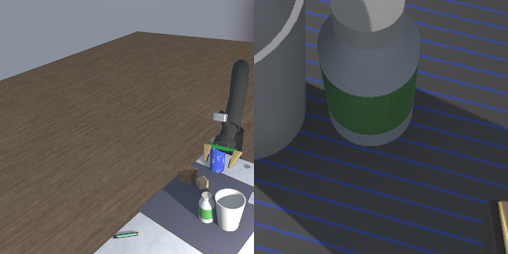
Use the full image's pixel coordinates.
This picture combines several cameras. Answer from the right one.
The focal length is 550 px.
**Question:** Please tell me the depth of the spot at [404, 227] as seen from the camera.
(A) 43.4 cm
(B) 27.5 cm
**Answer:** (B) 27.5 cm

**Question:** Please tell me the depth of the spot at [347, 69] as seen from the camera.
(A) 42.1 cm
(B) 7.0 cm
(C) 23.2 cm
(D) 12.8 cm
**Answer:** (C) 23.2 cm

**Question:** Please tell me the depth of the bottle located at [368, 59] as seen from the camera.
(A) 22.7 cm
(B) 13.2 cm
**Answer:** (A) 22.7 cm

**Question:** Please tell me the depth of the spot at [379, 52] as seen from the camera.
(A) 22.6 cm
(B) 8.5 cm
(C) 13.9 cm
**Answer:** (A) 22.6 cm

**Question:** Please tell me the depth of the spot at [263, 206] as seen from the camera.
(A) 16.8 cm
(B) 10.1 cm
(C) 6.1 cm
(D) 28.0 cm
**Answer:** (D) 28.0 cm

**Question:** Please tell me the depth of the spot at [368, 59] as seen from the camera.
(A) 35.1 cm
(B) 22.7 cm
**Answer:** (B) 22.7 cm

